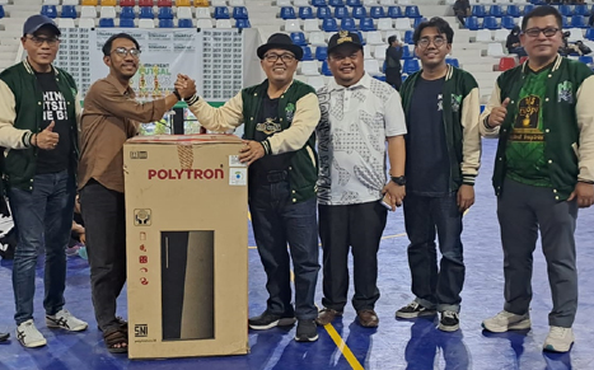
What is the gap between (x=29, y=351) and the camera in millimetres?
3898

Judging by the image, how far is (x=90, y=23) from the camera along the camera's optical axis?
15.3m

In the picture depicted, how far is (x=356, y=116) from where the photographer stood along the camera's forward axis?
414 centimetres

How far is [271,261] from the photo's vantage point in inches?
165

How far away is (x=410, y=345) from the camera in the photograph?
13.4ft

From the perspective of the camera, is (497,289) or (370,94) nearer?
(370,94)

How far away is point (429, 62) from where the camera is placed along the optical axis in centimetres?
421

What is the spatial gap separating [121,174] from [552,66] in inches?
95.2

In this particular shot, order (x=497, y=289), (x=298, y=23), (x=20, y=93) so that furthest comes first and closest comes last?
(x=298, y=23), (x=497, y=289), (x=20, y=93)

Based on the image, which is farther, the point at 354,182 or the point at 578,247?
the point at 578,247

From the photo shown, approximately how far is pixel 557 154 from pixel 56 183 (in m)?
2.74

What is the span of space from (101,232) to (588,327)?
9.49 feet

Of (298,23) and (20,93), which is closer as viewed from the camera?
(20,93)

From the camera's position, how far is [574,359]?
3.91 meters

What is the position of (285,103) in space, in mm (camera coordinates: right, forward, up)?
(-64, 3975, 449)

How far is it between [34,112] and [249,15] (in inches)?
563

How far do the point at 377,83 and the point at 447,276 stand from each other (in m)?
1.24

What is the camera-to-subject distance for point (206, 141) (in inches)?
147

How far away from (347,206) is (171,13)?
43.7 feet

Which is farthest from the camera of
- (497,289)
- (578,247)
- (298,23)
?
(298,23)

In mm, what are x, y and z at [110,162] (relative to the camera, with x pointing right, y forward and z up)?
(-1001, 3808, 123)

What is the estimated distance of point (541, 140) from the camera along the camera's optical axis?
3.98 m

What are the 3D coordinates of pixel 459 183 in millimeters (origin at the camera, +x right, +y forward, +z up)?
(946, 4245, 7)
